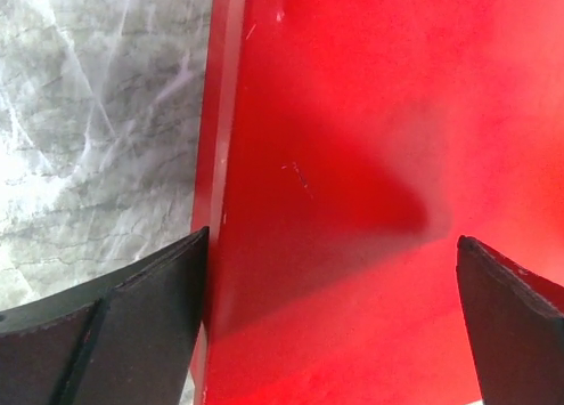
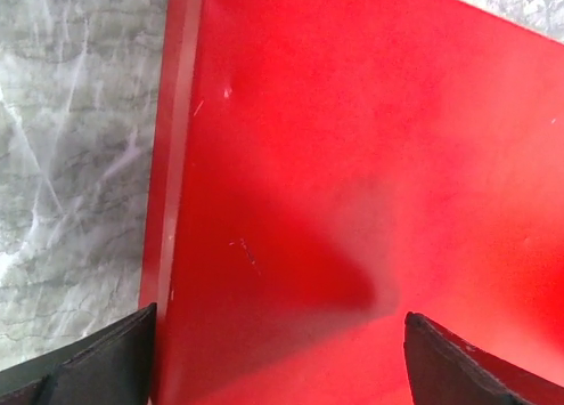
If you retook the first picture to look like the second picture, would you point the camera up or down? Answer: up
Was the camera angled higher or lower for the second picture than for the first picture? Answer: higher
